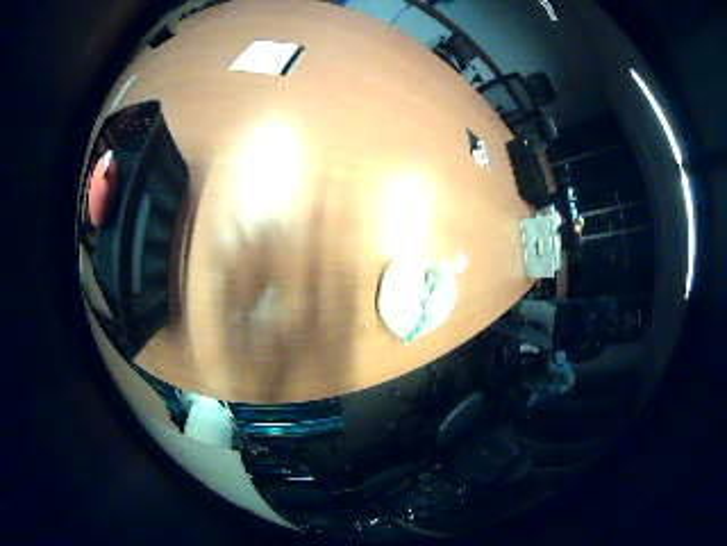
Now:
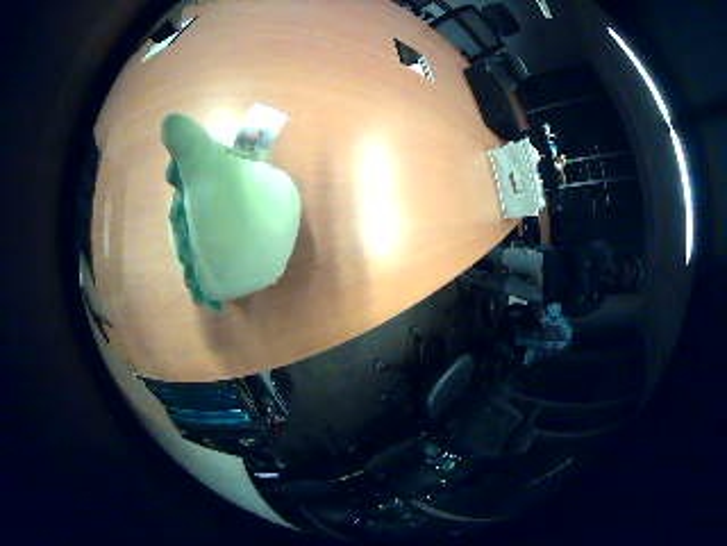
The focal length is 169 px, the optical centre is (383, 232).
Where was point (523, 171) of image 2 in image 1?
[545, 240]
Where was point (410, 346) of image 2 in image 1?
[424, 381]
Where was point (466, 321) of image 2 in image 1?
[479, 364]
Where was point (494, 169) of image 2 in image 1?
[523, 237]
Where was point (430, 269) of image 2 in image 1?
[476, 317]
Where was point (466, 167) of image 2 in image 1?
[504, 240]
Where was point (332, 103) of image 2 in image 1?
[440, 208]
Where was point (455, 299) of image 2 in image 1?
[472, 341]
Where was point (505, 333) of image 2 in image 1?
[514, 375]
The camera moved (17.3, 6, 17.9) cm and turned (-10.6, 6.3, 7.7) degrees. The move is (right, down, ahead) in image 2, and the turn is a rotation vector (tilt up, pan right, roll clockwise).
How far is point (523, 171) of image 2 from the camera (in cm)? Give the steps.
Same point in image 1: (545, 240)
Lens distortion: too large to triangulate
Estimated depth ≈ 57.6 cm
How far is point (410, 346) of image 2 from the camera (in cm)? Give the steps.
Same point in image 1: (424, 381)
Lens distortion: too large to triangulate
Estimated depth ≈ 131.6 cm
